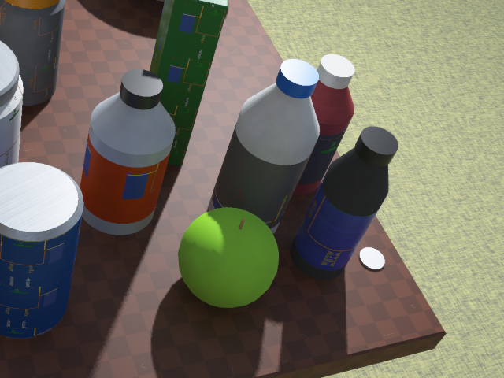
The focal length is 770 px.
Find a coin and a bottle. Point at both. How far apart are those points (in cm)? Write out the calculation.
Coin: at (372, 258), depth ≈ 69.7 cm
Bottle: at (270, 146), depth ≈ 59.1 cm
Offset in the image plane ≈ 13.4 cm
Depth offset = 69.7 − 59.1 = 10.6 cm
Straight-line distance = √(offset in the image plane² + depth offset²) = √(13.4² + 10.6²) = 17.1 cm
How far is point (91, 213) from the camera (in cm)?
63.1
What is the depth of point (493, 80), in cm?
240.9
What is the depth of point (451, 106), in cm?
225.6
